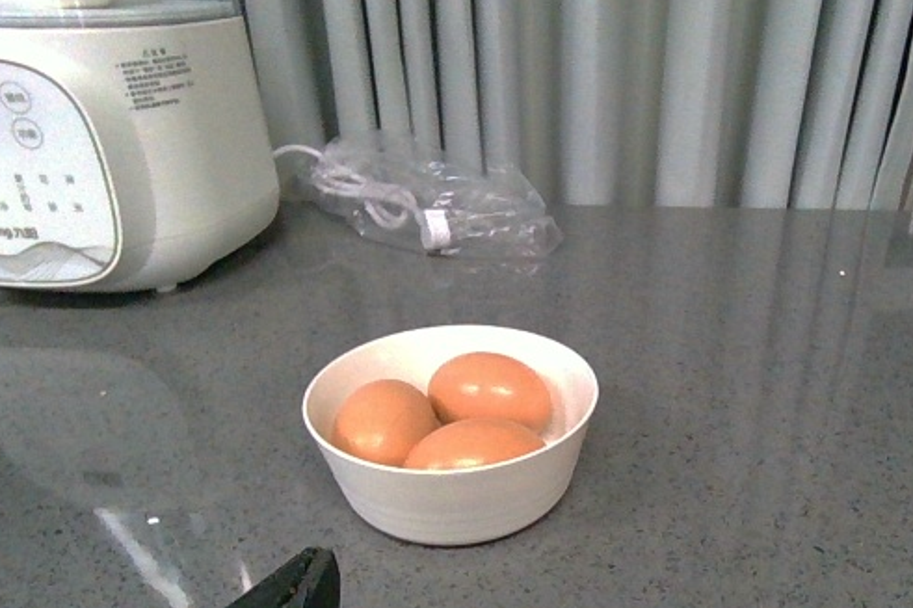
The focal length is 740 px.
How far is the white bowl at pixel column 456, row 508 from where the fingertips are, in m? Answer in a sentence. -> The white bowl at pixel column 456, row 508 is 0.177 meters away.
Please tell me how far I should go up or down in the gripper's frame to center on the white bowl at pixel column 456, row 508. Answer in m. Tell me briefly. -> Go 0.098 meters down.
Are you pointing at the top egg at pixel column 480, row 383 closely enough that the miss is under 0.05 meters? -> No
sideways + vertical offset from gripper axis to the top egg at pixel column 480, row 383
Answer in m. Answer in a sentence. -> It's 0.047 meters left and 0.086 meters down in the gripper's frame.
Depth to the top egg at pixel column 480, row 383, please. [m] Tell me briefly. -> It's 0.328 meters away.
